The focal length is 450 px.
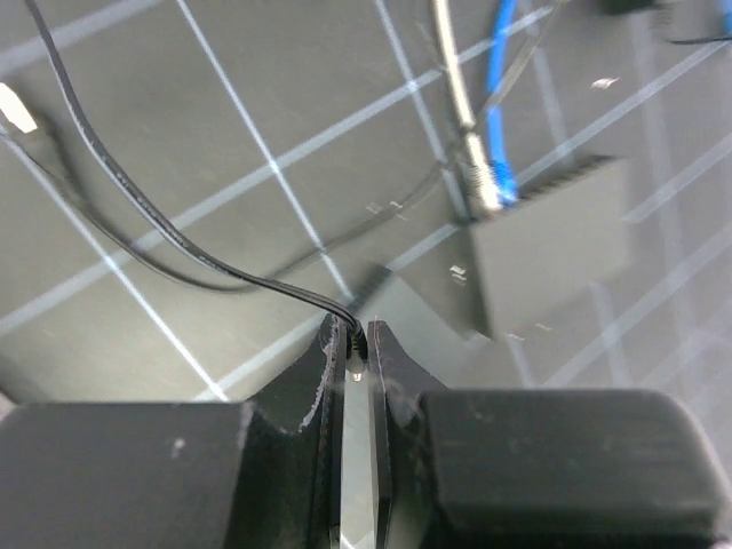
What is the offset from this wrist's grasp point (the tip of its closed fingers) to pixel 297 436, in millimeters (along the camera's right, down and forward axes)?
(-5, 1, -96)

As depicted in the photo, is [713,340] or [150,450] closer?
[150,450]

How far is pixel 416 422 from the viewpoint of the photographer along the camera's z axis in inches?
1.63

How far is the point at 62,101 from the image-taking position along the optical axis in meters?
0.22

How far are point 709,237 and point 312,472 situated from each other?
0.56 m

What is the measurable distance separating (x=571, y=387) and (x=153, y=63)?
0.44 meters

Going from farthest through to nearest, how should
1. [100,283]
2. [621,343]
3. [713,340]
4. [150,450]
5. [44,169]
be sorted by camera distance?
[713,340] > [621,343] > [100,283] > [44,169] > [150,450]

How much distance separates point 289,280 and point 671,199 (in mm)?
382

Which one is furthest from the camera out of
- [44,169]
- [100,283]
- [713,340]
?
[713,340]

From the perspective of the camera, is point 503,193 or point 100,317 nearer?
point 100,317

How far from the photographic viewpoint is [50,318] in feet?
0.80

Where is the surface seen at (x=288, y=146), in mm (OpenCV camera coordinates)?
(-48, -79, 274)

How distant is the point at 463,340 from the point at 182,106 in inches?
10.39

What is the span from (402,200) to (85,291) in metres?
0.20

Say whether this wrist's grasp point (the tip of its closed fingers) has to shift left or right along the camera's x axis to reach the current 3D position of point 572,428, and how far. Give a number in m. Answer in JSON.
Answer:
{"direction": "right", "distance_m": 0.019}

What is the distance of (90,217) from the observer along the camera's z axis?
9.44 inches

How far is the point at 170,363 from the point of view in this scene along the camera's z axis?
0.28 metres

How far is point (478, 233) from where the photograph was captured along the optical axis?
321 millimetres

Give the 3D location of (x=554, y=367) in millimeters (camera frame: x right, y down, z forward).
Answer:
(178, 86, 425)

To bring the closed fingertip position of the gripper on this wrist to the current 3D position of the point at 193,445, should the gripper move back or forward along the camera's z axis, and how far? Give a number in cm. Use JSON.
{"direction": "back", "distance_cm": 11.7}

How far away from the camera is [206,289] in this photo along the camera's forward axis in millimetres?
275

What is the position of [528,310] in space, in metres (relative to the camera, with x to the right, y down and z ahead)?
(0.130, 0.027, 0.359)

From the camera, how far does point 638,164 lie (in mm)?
402

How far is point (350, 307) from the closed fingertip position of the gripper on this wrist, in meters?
0.17

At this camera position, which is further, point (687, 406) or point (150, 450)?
point (687, 406)

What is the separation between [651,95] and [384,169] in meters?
0.26

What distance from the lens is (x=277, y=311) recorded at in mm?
298
